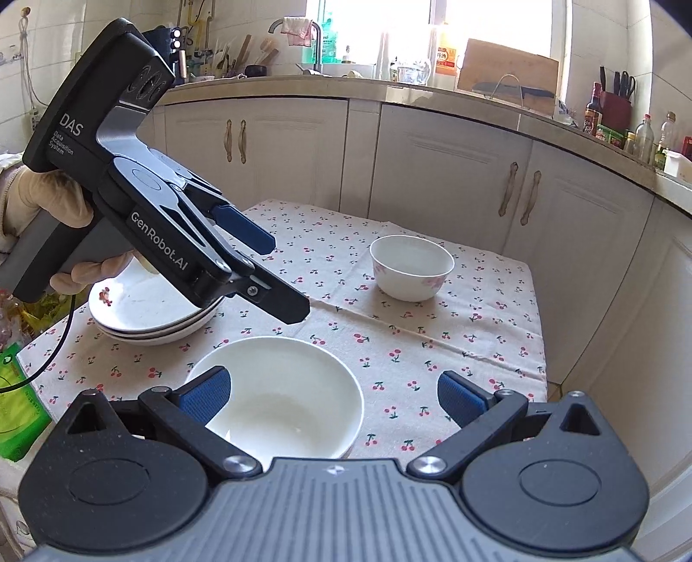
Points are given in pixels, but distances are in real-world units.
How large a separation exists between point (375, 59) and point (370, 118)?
2.035 ft

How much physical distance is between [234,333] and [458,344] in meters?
0.248

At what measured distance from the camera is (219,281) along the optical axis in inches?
4.81

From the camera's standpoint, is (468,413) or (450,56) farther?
(450,56)

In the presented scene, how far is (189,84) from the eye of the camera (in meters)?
0.820

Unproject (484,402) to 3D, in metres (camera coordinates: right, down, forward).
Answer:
(0.046, 0.033, 0.089)

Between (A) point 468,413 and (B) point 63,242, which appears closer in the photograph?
(A) point 468,413

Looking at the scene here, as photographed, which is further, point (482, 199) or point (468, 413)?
point (482, 199)

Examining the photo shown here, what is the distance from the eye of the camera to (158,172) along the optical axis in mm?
150

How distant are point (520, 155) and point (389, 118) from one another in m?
0.337

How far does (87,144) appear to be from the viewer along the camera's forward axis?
10.3 centimetres

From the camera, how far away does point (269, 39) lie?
3.592 feet

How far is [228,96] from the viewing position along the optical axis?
80.0 cm

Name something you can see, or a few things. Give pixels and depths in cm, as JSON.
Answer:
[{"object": "counter", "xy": [389, 90], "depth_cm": 63.0}]

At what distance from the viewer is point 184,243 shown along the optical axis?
0.379 feet

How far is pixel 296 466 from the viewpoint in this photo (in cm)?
5.4

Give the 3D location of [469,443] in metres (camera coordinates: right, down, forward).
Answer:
(0.030, 0.033, 0.063)

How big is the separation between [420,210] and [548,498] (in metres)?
0.831
